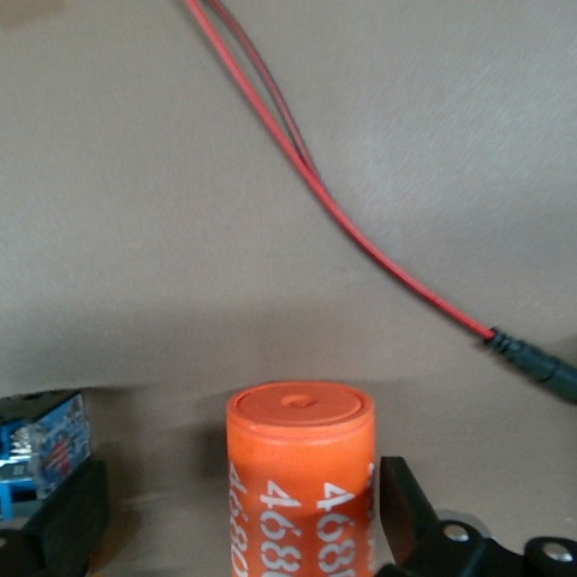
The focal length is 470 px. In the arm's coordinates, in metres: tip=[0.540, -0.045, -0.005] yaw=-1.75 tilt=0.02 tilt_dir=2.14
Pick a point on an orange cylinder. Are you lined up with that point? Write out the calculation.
Orange cylinder: at (299, 435)
Spot straight below the gripper: (246, 469)
Gap right in the picture ≈ 0.017 m
Gap up in the picture ≈ 0.029 m
Picture right, in the arm's axes = (cos(yaw), sin(yaw)) = (cos(-1.75), sin(-1.75)) = (-0.178, -0.984)
Picture up, in the arm's axes = (-sin(yaw), cos(yaw)) = (0.984, -0.178)
Move = gap right * picture right + gap up * picture up = 0.017 * (-0.178, -0.984) + 0.029 * (0.984, -0.178) = (0.026, -0.022) m
Goal = tip + move = (0.540, -0.045) + (0.026, -0.022) = (0.566, -0.067) m
Distance to move = sqrt(0.026^2 + (-0.022)^2) = 0.034 m
Lined up (within 0.02 m)? 0.034 >= 0.02, so no
